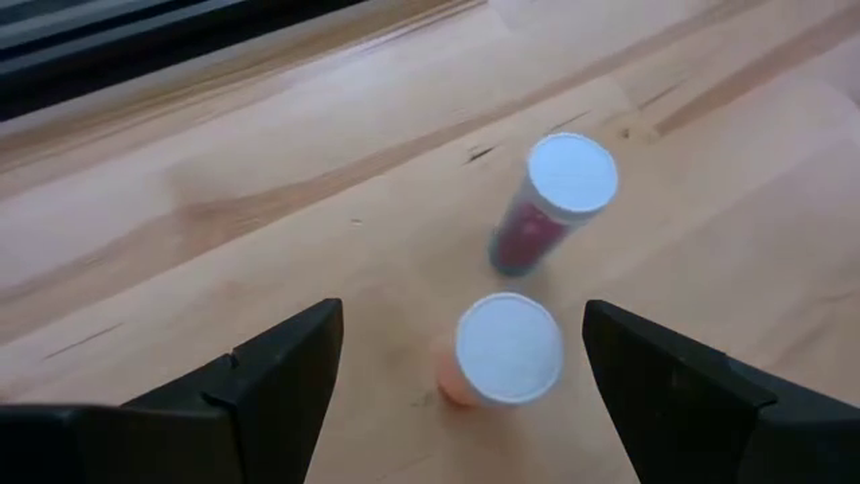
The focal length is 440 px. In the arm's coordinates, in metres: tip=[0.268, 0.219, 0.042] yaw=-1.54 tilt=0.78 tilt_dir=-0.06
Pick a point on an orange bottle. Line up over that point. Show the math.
Orange bottle: pixel (500, 352)
Spot straight below the gripper: (473, 321)
Offset right in the picture ≈ 0.005 m
Offset up in the picture ≈ -0.009 m
Picture right, in the arm's axes = (cos(yaw), sin(yaw)) = (cos(-1.54), sin(-1.54)) = (0.031, -1.000)
Picture up, in the arm's axes = (-sin(yaw), cos(yaw)) = (1.000, 0.031)
Move = offset right × picture right + offset up × picture up = 0.005 × (0.031, -1.000) + (-0.009) × (1.000, 0.031) = (-0.009, -0.005) m
Target = tip + move = (0.268, 0.219) + (-0.009, -0.005) = (0.259, 0.214) m
Length of the move = √((-0.009)² + (-0.005)²) = 0.010 m
Already lined up (within 0.02 m)? 0.010 < 0.02, so yes
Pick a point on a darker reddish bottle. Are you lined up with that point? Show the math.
Darker reddish bottle: pixel (551, 202)
Spot straight below the gripper: (473, 321)
Offset right in the picture ≈ 0.022 m
Offset up in the picture ≈ 0.032 m
Picture right, in the arm's axes = (cos(yaw), sin(yaw)) = (cos(-1.54), sin(-1.54)) = (0.031, -1.000)
Picture up, in the arm's axes = (-sin(yaw), cos(yaw)) = (1.000, 0.031)
Move = offset right × picture right + offset up × picture up = 0.022 × (0.031, -1.000) + 0.032 × (1.000, 0.031) = (0.033, -0.021) m
Target = tip + move = (0.268, 0.219) + (0.033, -0.021) = (0.301, 0.198) m
Length of the move = √(0.033² + (-0.021)²) = 0.039 m
Lined up (within 0.02 m)? 0.039 ≥ 0.02, so no
